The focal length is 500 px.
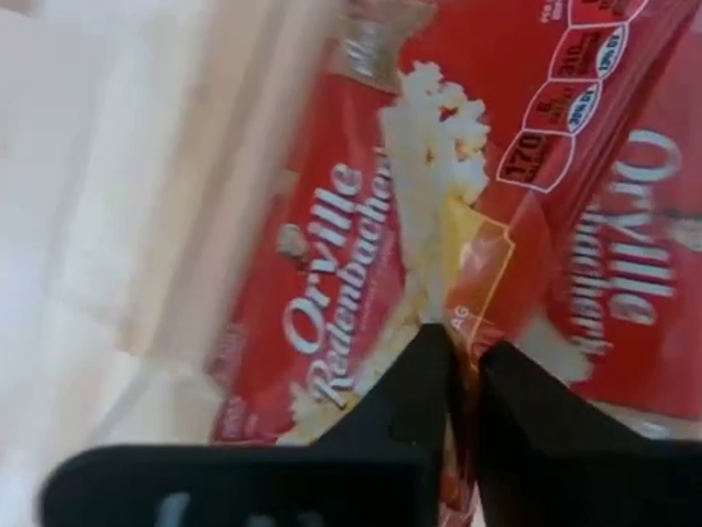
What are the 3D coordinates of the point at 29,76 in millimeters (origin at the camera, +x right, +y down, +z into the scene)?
(-149, -87, 244)

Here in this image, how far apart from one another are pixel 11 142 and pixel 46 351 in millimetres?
100

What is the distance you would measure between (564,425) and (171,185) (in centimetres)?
21.3

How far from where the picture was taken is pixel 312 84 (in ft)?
0.72

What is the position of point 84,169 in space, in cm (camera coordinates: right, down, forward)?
(-12.3, -4.4, 24.2)

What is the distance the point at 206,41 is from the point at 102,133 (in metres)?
0.06

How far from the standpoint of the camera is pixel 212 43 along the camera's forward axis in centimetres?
22.8

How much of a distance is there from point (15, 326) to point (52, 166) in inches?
3.10

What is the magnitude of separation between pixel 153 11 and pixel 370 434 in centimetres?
23.7

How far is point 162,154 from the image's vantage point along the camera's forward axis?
0.23 m

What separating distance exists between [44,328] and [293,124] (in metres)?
0.15

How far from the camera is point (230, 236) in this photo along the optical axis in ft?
0.76

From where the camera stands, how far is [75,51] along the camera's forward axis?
24.0 centimetres

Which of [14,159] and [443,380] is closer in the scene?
[443,380]

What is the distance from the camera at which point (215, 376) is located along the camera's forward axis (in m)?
0.23

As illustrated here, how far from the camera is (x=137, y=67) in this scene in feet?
0.77

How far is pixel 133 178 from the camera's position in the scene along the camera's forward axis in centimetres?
23.8

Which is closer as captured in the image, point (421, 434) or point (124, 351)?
point (421, 434)

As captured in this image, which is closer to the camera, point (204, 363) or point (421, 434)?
point (421, 434)

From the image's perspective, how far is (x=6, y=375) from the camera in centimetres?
25.3

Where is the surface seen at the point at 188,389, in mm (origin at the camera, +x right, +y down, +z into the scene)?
(-75, 59, 238)
